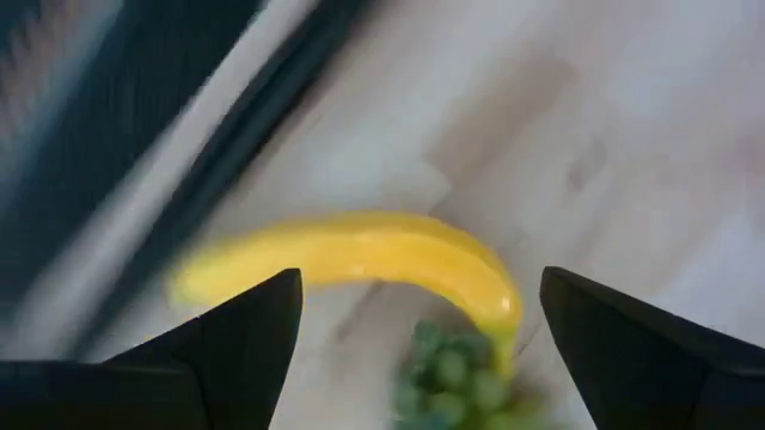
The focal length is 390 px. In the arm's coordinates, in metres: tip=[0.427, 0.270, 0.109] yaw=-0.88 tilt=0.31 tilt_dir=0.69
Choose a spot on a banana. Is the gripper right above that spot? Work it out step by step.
Banana: at (357, 258)
Spot straight below the gripper: (407, 252)
Error right in the image ≈ -0.025 m
Error up in the image ≈ -0.003 m
Image right, in the arm's axes = (cos(yaw), sin(yaw)) = (cos(-0.88), sin(-0.88)) = (0.637, -0.771)
Image up, in the arm's axes = (-sin(yaw), cos(yaw)) = (0.771, 0.637)
Move = error right × image right + error up × image up = -0.025 × (0.637, -0.771) + (-0.003) × (0.771, 0.637) = (-0.018, 0.017) m
Goal = tip + move = (0.427, 0.270) + (-0.018, 0.017) = (0.409, 0.287) m
Length of the move = √((-0.018)² + 0.017²) = 0.025 m
Lined up (within 0.02 m)? 0.025 ≥ 0.02, so no
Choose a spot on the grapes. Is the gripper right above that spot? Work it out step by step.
Grapes: at (454, 376)
Spot straight below the gripper: (407, 252)
Error right in the image ≈ 0.025 m
Error up in the image ≈ -0.064 m
Image right, in the arm's axes = (cos(yaw), sin(yaw)) = (cos(-0.88), sin(-0.88)) = (0.637, -0.771)
Image up, in the arm's axes = (-sin(yaw), cos(yaw)) = (0.771, 0.637)
Move = error right × image right + error up × image up = 0.025 × (0.637, -0.771) + (-0.064) × (0.771, 0.637) = (-0.033, -0.060) m
Goal = tip + move = (0.427, 0.270) + (-0.033, -0.060) = (0.394, 0.210) m
Length of the move = √((-0.033)² + (-0.060)²) = 0.068 m
Lined up (within 0.02 m)? 0.068 ≥ 0.02, so no
